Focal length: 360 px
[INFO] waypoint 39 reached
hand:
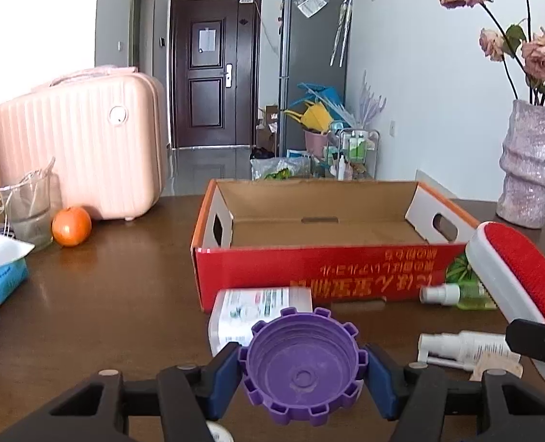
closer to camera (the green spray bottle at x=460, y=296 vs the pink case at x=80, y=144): the green spray bottle
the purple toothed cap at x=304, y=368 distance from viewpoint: 13.7 centimetres
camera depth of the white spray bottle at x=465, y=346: 26.0 centimetres
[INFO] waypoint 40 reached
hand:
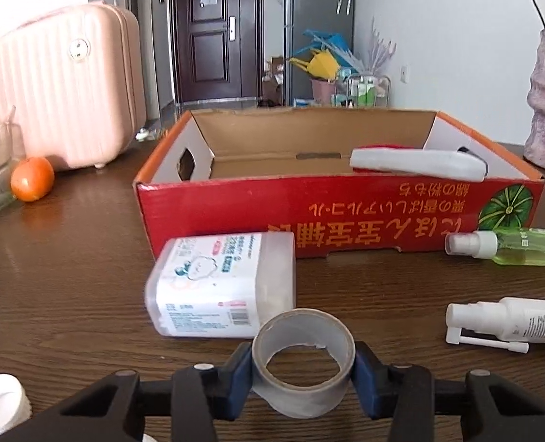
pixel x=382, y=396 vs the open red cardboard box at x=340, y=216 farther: the open red cardboard box at x=340, y=216
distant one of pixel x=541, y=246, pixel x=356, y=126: pixel x=356, y=126
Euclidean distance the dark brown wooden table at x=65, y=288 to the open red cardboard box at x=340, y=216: 22.0 centimetres
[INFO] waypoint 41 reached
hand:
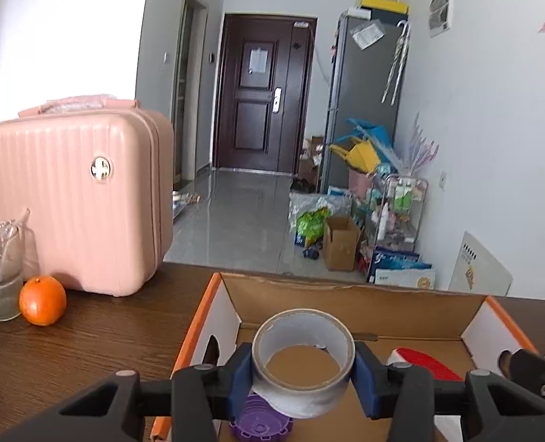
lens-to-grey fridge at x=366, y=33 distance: 254.6 centimetres
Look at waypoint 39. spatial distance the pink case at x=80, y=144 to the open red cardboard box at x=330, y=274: 42.5 centimetres
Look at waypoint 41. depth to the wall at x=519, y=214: 98.4 centimetres
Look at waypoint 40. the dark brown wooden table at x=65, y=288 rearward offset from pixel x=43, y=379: 7.6 centimetres
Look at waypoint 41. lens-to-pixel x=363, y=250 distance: 215.7 centimetres
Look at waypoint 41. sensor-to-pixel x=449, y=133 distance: 164.9 centimetres
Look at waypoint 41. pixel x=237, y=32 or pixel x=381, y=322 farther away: pixel x=237, y=32
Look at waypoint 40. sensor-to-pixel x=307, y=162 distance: 44.3 centimetres
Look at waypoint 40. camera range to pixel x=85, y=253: 29.1 centimetres
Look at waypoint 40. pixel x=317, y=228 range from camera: 25.4 centimetres
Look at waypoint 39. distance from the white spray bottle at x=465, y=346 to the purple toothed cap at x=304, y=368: 19.9 centimetres
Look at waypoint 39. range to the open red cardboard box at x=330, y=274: 33.6 centimetres
